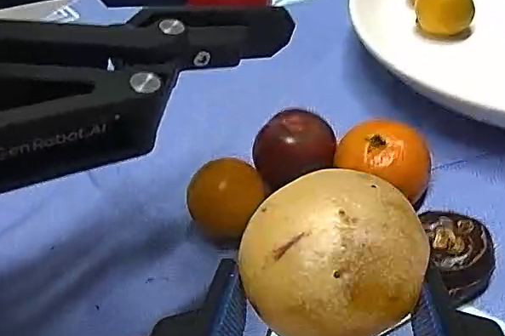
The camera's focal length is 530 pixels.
> To push the tan round fruit at [333, 259] aside, should the gripper travel along the right or left part of the frame?
Right
> To push the tan round fruit at [333, 259] off the farther of the photo's left and right edges, which side of it do I poke, right or left?
Right
